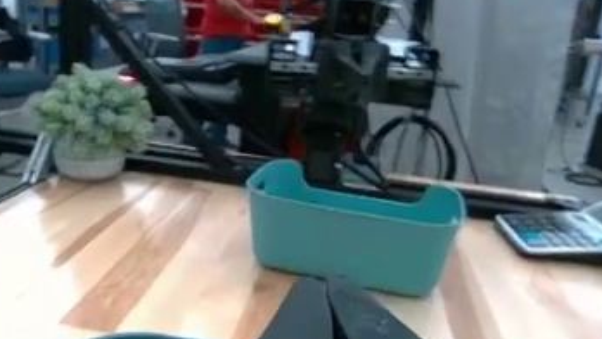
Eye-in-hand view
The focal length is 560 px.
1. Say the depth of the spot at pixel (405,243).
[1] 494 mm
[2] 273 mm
1
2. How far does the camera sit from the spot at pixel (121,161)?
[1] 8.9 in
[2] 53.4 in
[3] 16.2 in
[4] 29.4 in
4
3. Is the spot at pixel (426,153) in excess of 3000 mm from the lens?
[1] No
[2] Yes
1
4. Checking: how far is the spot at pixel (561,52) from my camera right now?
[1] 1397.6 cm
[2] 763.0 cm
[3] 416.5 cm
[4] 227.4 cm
4
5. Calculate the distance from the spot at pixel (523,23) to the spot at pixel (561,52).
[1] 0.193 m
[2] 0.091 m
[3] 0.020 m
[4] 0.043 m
1
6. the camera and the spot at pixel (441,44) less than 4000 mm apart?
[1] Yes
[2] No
1
